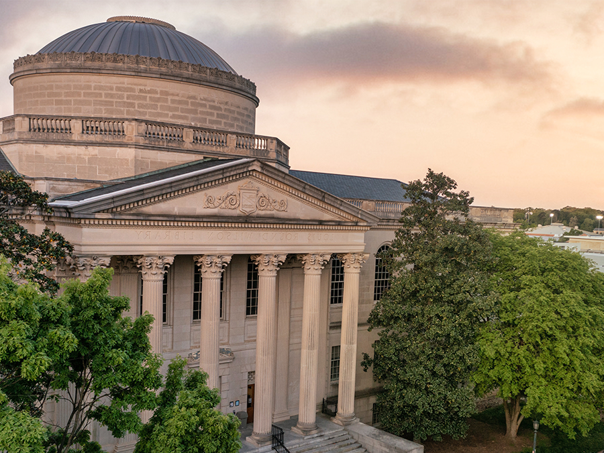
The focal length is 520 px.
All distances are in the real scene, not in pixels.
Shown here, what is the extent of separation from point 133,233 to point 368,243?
47.2ft

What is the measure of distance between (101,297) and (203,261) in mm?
9580

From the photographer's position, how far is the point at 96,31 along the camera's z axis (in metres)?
28.9

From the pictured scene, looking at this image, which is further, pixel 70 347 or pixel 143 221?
pixel 143 221

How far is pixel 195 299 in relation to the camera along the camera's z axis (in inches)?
978

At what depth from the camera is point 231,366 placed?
2612 centimetres

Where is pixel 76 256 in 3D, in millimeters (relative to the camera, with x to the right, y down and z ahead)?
(-7850, 1030, 18551)

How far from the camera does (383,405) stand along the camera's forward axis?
1058 inches

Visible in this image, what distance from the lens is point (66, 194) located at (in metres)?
23.4

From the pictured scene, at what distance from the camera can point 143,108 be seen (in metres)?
26.5

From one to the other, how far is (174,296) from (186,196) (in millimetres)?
5810

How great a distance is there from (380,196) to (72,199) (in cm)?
2140

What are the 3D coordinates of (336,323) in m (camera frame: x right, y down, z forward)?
(1.98, 5.50, 29.56)

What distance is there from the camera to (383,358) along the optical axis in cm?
2715

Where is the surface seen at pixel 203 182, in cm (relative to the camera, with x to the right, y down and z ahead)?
(-385, -170, 2056)

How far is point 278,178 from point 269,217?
1748 mm

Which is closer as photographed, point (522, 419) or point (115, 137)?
point (115, 137)

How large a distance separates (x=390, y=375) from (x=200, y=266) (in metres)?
11.6

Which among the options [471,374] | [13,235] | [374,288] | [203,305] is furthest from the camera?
[374,288]

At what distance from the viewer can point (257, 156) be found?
26361 mm

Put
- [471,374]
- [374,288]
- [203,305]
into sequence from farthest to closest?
[374,288] → [471,374] → [203,305]

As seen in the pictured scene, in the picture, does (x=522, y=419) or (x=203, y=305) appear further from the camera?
(x=522, y=419)

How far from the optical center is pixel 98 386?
11.3 metres
